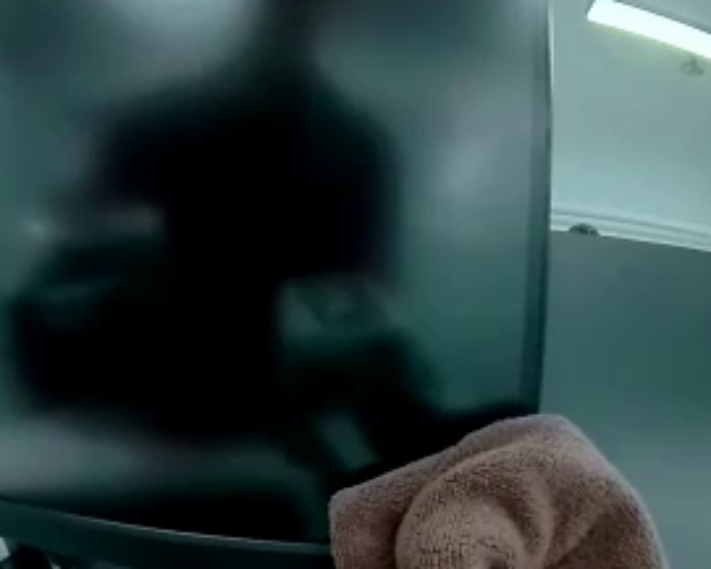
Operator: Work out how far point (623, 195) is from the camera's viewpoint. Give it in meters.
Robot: approx. 2.7m
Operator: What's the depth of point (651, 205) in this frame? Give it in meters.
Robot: approx. 2.6m
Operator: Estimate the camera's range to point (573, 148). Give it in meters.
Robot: approx. 2.8m
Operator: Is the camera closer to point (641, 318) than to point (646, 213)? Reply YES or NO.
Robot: YES
